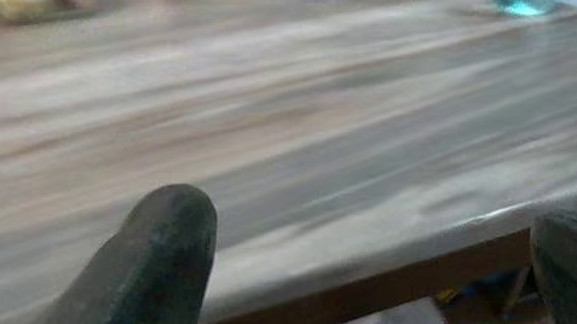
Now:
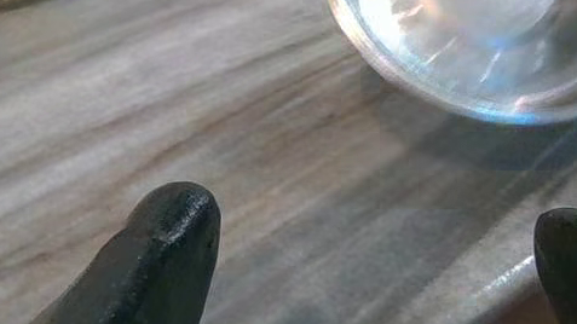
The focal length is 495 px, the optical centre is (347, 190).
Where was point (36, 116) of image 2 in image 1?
out of view
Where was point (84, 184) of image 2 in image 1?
out of view
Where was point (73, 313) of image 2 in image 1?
on the gripper
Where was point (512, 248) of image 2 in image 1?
hidden
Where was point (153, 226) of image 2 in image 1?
on the gripper
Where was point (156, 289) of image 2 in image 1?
on the gripper
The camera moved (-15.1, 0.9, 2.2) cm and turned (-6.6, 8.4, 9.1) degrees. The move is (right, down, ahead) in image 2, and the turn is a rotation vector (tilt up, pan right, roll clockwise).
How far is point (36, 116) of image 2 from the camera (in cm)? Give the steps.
In image 1: out of view, so can't triangulate
Estimated depth ≈ 24.6 cm
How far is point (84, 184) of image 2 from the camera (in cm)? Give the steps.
In image 1: out of view, so can't triangulate
Estimated depth ≈ 20.6 cm
